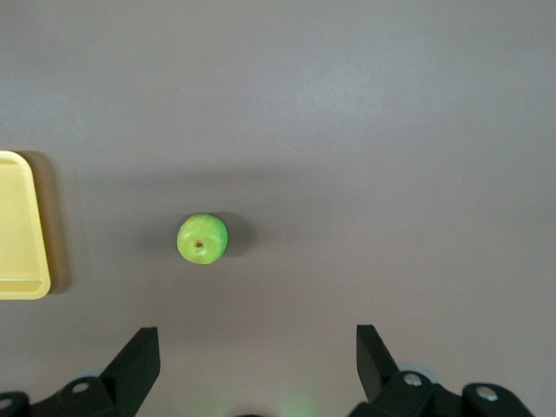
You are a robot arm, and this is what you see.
what is distance between the spot at pixel 219,161 and the tray @ 17,287
Report lengths in metres. Just the number. 0.437
Estimate the camera's range to the tray @ 17,287. Report lengths in metres. Just the number. 0.603
From the camera, how far is the apple @ 201,239 (metres)? Just the number. 0.527
I need to know which of the spot at pixel 300,339 and the spot at pixel 424,122 is farther from the camera. spot at pixel 300,339
